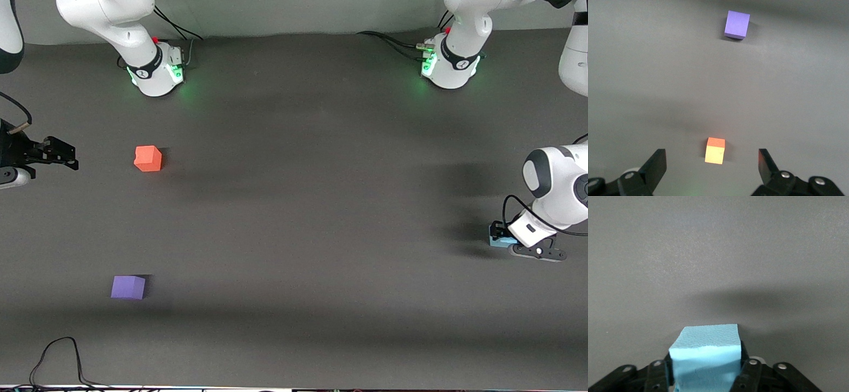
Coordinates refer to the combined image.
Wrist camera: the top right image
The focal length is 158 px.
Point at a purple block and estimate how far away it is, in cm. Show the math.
Pixel: (737, 24)
Endpoints: (725, 22), (747, 27)
Apparent size = sqrt((747 - 725)^2 + (27 - 22)^2) = 23 px
Actual size: about 6.2 cm
Depth = focal length * actual size / apparent size = 158 * 6.2 / 23 = 42.6 cm
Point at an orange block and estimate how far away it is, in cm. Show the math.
Pixel: (715, 150)
Endpoints: (713, 163), (716, 137)
Apparent size = sqrt((716 - 713)^2 + (163 - 137)^2) = 26 px
Actual size: about 8.6 cm
Depth = focal length * actual size / apparent size = 158 * 8.6 / 26 = 52.3 cm
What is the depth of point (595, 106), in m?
0.566
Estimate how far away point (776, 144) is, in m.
0.576
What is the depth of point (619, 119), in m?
0.575
